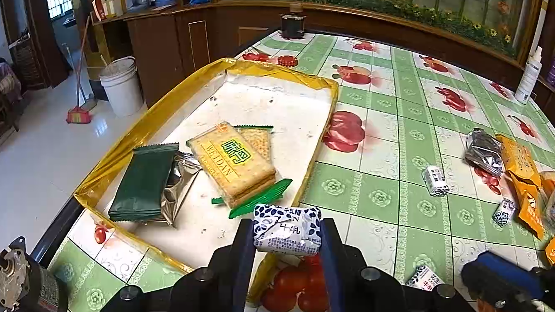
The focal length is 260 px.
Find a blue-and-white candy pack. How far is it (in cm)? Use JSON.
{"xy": [287, 229], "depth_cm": 11.6}
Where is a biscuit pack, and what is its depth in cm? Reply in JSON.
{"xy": [232, 162], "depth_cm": 21.6}
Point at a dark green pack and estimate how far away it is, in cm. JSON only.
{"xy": [145, 182], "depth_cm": 19.4}
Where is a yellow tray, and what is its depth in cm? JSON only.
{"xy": [199, 83], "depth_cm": 33.2}
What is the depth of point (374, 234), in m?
0.211
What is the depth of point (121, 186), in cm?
18.9
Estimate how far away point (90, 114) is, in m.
1.716
